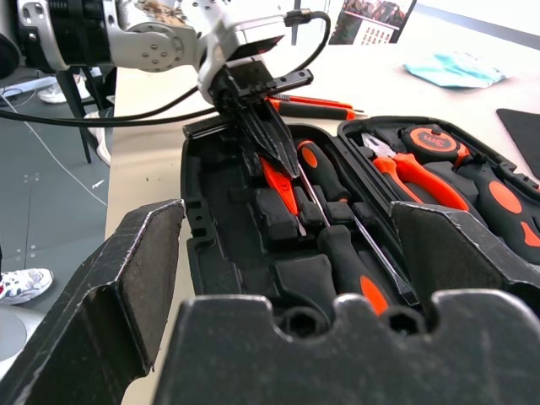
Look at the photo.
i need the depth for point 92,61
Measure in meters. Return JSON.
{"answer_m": 0.273}
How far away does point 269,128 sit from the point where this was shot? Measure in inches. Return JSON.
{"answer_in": 10.9}
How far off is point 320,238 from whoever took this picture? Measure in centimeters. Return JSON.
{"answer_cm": 22.4}
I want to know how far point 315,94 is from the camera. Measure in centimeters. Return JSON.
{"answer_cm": 48.2}
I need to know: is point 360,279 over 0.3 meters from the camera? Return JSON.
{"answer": false}
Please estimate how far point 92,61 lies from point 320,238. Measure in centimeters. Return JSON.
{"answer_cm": 23.2}
